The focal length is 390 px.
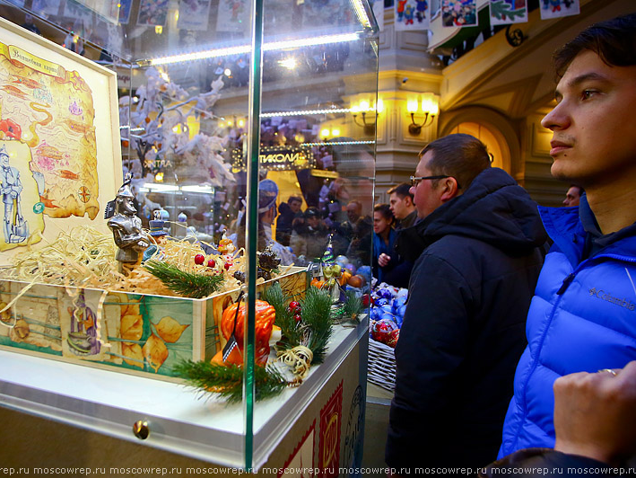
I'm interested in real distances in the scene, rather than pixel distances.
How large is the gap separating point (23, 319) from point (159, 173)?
2.82 ft

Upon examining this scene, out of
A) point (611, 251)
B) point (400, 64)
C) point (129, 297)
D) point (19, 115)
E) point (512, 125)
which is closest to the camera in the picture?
point (611, 251)

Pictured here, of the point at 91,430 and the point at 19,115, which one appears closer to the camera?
the point at 91,430

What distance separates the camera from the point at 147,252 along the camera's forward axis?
3.26 feet

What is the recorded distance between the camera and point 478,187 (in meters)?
1.14

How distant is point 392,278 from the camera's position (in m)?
2.60

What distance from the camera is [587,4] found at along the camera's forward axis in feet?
12.6

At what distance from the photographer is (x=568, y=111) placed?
0.65 metres

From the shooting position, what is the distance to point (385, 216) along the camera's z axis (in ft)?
8.99

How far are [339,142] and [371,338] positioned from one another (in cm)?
83

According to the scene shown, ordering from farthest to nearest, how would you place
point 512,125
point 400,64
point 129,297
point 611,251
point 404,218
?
point 512,125
point 400,64
point 404,218
point 129,297
point 611,251

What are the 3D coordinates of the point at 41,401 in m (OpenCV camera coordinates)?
(-0.47, 0.28, 0.66)

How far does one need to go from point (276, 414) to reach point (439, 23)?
464cm

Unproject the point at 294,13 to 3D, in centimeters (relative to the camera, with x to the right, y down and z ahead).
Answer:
(-5, -51, 88)

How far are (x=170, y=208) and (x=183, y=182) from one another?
11 cm

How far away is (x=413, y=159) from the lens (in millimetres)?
5455

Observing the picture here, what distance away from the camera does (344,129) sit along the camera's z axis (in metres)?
1.36

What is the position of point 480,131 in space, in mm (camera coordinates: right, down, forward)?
(2653, -1751, 6387)

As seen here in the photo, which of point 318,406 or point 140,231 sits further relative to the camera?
point 140,231

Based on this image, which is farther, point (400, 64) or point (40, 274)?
point (400, 64)

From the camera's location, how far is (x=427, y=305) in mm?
1021

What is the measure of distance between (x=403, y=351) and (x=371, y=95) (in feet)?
3.21

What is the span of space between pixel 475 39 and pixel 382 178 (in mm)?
2055
